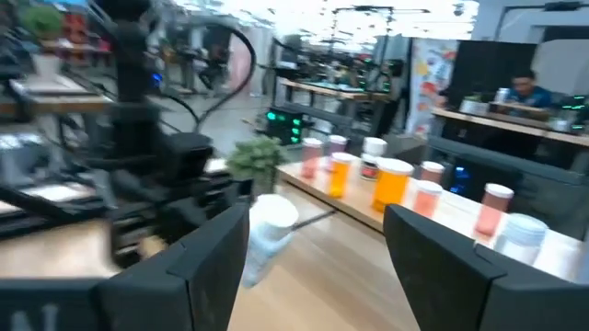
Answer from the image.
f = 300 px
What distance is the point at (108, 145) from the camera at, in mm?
346 mm.

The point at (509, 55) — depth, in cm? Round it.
316 cm.

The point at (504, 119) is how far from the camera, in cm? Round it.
269 cm.

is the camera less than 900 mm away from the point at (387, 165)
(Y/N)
Y.

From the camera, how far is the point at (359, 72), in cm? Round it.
368 cm.

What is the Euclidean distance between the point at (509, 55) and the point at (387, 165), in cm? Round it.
372 cm.

